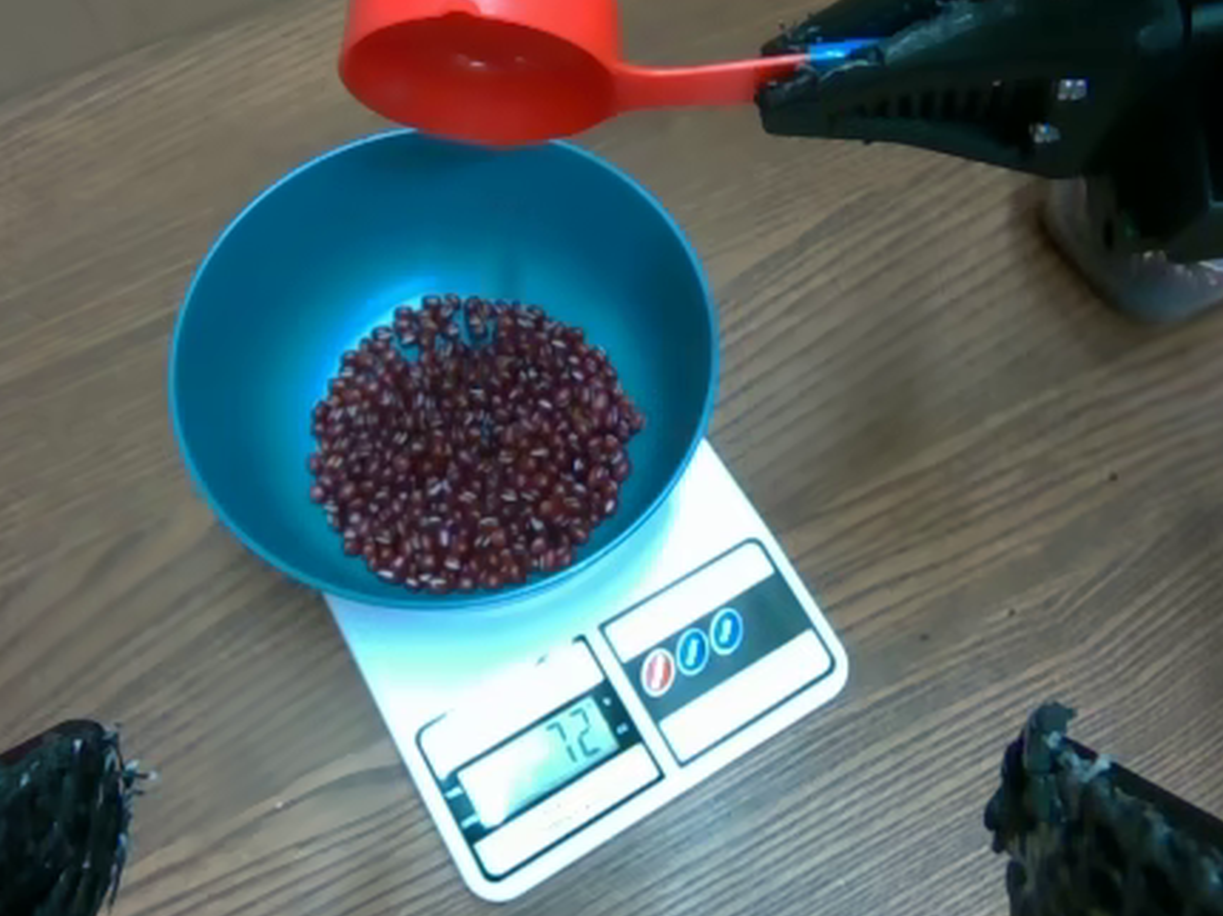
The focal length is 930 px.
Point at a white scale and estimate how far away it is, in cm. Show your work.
Position in the image: (601, 704)
Endpoints: (402, 758), (789, 564)
Size in the image = sqrt((789 - 402)^2 + (758 - 564)^2) = 433 px
Real size: about 15.2 cm
Distance = focal length * real size / size in the image = 930 * 15.2 / 433 = 32.6 cm
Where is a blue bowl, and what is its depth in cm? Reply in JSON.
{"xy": [445, 362], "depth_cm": 34.4}
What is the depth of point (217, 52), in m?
0.471
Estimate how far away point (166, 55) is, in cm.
47.0
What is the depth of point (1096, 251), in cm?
38.8
